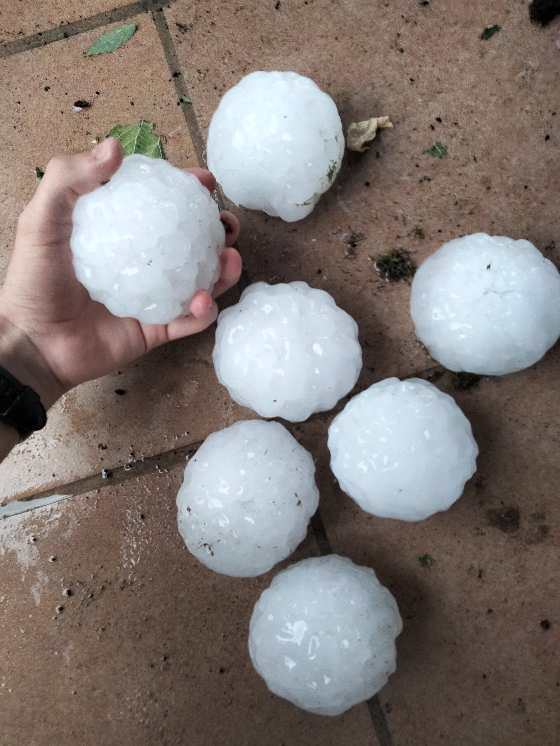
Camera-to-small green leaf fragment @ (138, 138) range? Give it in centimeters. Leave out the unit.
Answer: 48.4
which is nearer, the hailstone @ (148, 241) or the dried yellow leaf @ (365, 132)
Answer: hailstone
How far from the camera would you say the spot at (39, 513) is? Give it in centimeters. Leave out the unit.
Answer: 48.3
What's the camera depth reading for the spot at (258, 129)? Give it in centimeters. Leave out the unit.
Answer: 42.2
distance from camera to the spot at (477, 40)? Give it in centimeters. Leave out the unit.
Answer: 46.6
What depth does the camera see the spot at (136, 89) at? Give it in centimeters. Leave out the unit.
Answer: 48.6
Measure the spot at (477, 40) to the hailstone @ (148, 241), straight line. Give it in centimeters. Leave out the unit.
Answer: 24.2
